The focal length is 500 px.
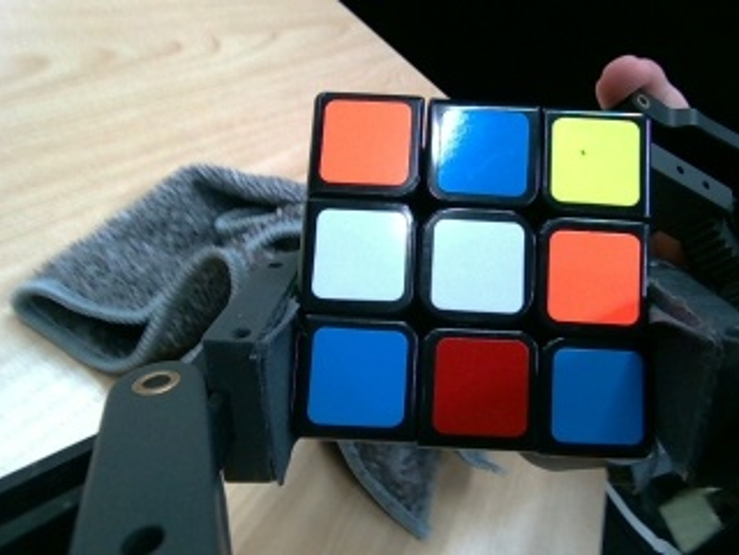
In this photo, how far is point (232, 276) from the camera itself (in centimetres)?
16.4

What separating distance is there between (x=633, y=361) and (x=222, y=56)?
327mm

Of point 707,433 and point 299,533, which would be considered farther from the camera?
point 299,533

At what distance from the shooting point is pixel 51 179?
0.210m

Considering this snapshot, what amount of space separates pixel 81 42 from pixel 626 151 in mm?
286

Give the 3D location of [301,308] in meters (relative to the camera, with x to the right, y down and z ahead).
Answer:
(-0.012, 0.005, 0.089)

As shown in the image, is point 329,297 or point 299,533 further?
point 299,533

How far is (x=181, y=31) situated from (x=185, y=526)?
34.4 cm

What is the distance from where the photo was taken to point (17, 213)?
0.194 metres

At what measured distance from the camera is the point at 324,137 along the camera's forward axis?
0.090 m

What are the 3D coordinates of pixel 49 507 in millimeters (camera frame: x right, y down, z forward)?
(-39, 28, 65)

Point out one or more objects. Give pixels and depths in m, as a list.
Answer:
- cube (481, 271): 0.085 m
- cloth (139, 278): 0.188 m

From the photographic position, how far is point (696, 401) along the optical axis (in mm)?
66

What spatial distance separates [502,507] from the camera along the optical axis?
0.714ft

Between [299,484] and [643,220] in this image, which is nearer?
[643,220]

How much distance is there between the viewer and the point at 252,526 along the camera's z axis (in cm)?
16.5

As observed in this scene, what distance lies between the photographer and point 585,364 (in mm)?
81

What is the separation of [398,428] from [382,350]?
14 millimetres
